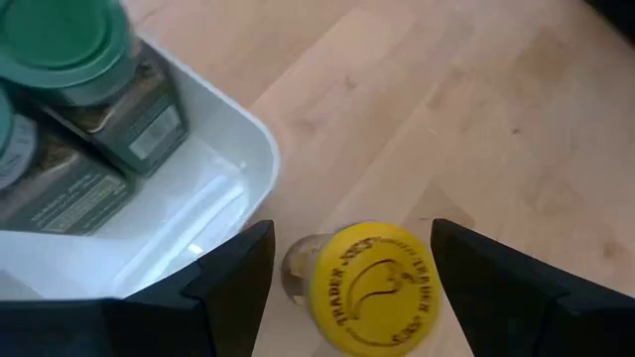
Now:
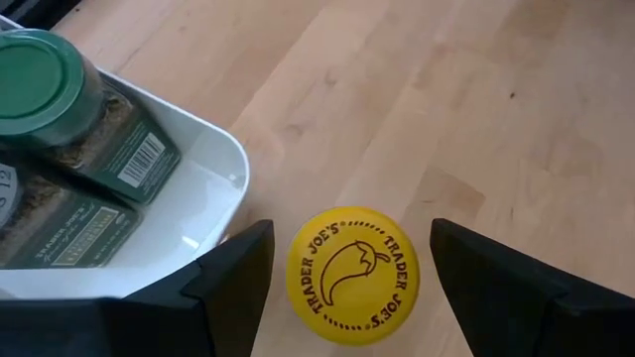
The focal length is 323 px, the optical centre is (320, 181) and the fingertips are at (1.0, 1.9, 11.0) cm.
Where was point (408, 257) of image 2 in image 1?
[433, 281]
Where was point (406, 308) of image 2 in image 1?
[424, 331]
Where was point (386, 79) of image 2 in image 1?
[403, 92]
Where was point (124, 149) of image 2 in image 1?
[143, 119]
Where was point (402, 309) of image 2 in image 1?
[421, 331]
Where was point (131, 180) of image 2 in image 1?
[140, 152]
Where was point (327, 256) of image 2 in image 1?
[357, 270]
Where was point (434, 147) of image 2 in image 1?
[437, 167]
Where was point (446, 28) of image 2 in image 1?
[465, 53]
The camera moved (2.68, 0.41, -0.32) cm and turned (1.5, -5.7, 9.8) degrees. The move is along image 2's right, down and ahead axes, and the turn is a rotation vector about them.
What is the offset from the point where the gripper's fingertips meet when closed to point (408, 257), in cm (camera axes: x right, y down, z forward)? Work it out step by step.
In image 1: (433, 281)
Lens distortion: small
With the camera's turn undone = (433, 281) rotated by (-1.5, 5.7, -9.8) degrees = (489, 270)
Parallax in x = 489 − 408 = 81 px
Pixels from centre = 489 − 320 = 169 px
Depth = (focal length × move right − pixels from centre × move ahead) ÷ parallax = (323 × 2.68 − 169 × (-0.32)) ÷ 81 = (865.64 − (-54.08)) ÷ 81 = 919.72 ÷ 81 = 11.4 cm
Right of the camera = (x − centre x) × depth ÷ focal length = (408 − 320) × 11.4 ÷ 323 = 3.1 cm
Down from the camera = (y − centre y) × depth ÷ focal length = (257 − 181) × 11.4 ÷ 323 = 2.7 cm
From the fingertips = (right, down, depth) − fingertips = (3.1, 2.7, 11.4) − (1.0, 1.9, 11.0) = (2.1, 0.8, 0.4) cm
Between the fingers? maybe
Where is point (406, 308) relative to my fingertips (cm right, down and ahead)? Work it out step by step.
In image 1: (424, 331)
Lens distortion: small
With the camera's turn undone = (424, 331) rotated by (-1.5, 5.7, -9.8) degrees = (489, 324)
Parallax in x = 489 − 406 = 83 px
Pixels from centre = 489 − 320 = 169 px
Depth = (focal length × move right − pixels from centre × move ahead) ÷ parallax = (323 × 2.68 − 169 × (-0.32)) ÷ 83 = (865.64 − (-54.08)) ÷ 83 = 919.72 ÷ 83 = 11.1 cm
Right of the camera = (x − centre x) × depth ÷ focal length = (406 − 320) × 11.1 ÷ 323 = 3.0 cm
Down from the camera = (y − centre y) × depth ÷ focal length = (308 − 181) × 11.1 ÷ 323 = 4.4 cm
From the fingertips = (right, down, depth) − fingertips = (3.0, 4.4, 11.1) − (1.0, 1.9, 11.0) = (2.0, 2.5, 0.1) cm
Between the fingers? no
